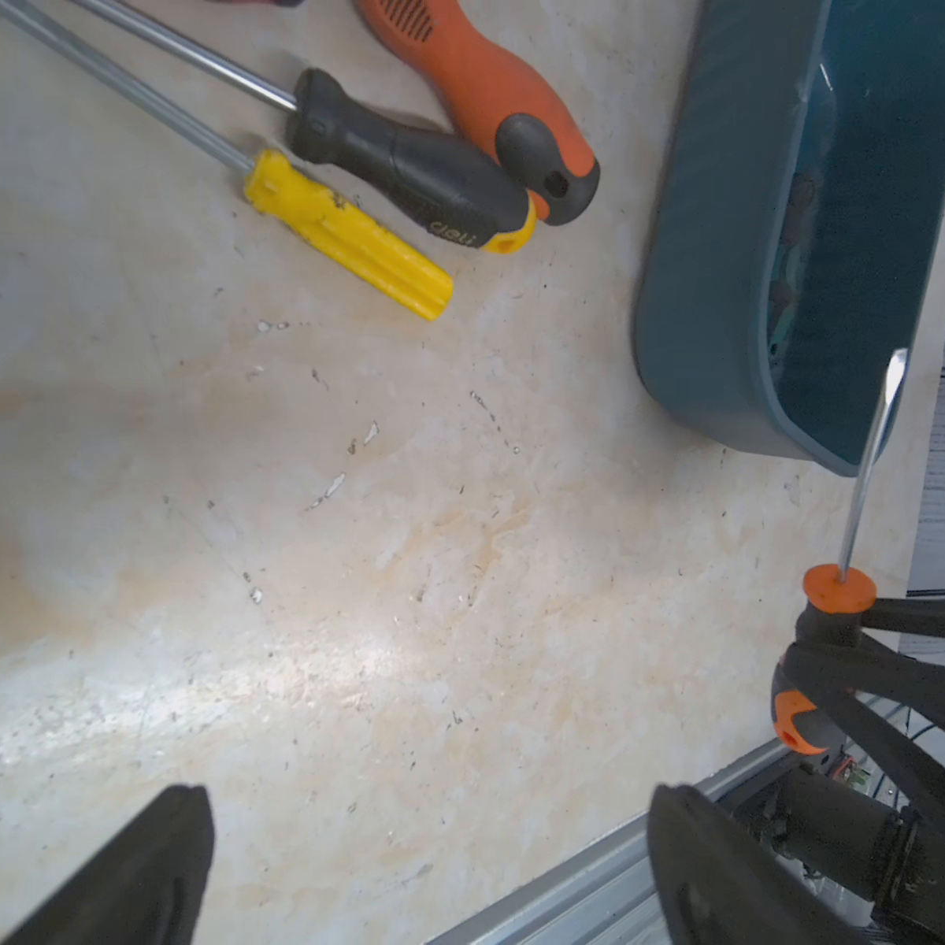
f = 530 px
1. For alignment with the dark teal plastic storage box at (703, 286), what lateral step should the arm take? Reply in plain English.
With respect to the gripper tips, the lateral displacement of the dark teal plastic storage box at (703, 286) is 12.2 centimeters right.
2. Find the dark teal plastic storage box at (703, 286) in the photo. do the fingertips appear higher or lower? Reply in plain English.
The fingertips are lower in the photo.
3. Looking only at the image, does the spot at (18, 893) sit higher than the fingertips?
No.
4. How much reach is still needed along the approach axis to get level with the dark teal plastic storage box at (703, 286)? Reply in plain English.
To be level with the dark teal plastic storage box at (703, 286), the gripper must still advance 17.1 centimeters.
